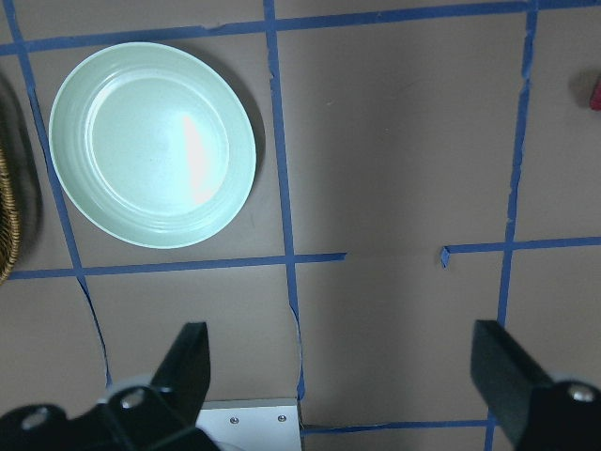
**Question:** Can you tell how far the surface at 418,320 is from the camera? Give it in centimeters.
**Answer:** The surface at 418,320 sits about 50.9cm away.

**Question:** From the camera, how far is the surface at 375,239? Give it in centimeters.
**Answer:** 47.4cm from the camera.

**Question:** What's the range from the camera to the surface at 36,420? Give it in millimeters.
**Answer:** That's 90mm.

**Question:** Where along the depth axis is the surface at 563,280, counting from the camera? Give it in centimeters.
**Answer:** 49.0cm or so.

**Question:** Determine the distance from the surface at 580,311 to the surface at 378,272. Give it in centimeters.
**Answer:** The distance is about 24.0cm.

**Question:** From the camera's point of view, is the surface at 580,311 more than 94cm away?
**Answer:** No.

